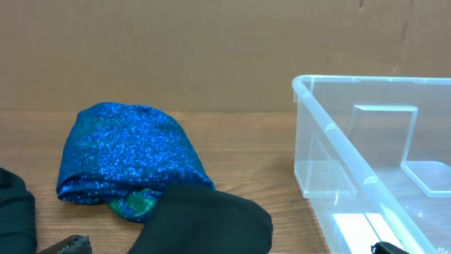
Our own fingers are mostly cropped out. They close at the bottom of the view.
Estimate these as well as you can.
<question>Tell me the along-axis distance from the gripper's tips to the sparkly blue garment at column 130, row 154. Reply in plain English.</question>
<answer>In the pointing direction, the distance still to close between the jaws and the sparkly blue garment at column 130, row 154 is 24.3cm.</answer>
<question>sideways move needed to align with the sparkly blue garment at column 130, row 154? Reply in plain English.</question>
<answer>For the fingers to line up with the sparkly blue garment at column 130, row 154, the hand should shift 12.0cm left.</answer>
<question>Compute the distance along the gripper's forward axis from the finger tips to the container at column 405, row 157. Reply in plain English.</question>
<answer>Along the tool axis, the container at column 405, row 157 sits beyond the tool tip by 32.0cm.</answer>
